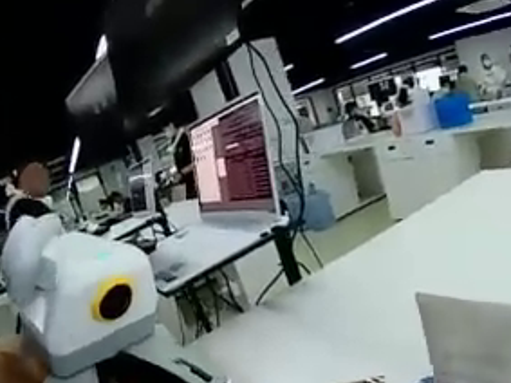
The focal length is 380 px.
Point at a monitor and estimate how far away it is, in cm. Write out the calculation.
Pixel: (230, 145)
Endpoints: (223, 111), (240, 210)
Size in pixels = √((240 - 223)² + (210 - 111)²) = 100 px
Actual size ≈ 21.0 cm
Distance = focal length · actual size / size in pixels = 380 · 21.0 / 100 = 79.8 cm
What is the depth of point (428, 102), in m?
2.731
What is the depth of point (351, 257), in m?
0.780
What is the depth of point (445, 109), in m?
2.653
